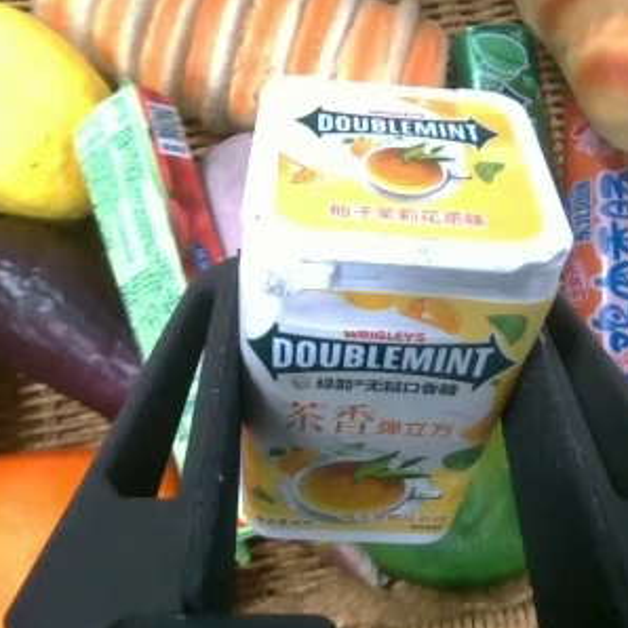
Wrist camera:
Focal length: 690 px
[INFO] the Doublemint box at column 399, row 319 grip opening: 1.8 inches.
